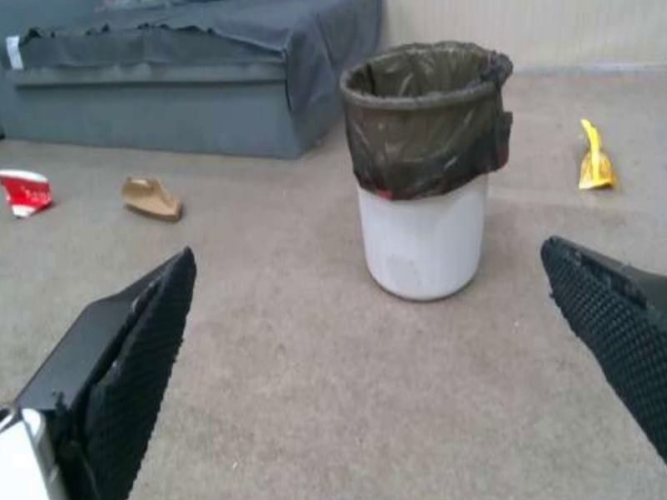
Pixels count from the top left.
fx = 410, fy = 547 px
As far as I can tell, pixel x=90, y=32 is 48 inches from the camera.
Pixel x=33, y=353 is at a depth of 26 inches.
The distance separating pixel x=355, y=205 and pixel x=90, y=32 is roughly 36 inches.
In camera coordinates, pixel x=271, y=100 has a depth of 43 inches.
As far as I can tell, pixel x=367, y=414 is 21 inches from the camera.
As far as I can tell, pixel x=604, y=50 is 56 inches from the camera.
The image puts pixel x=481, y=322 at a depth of 25 inches.
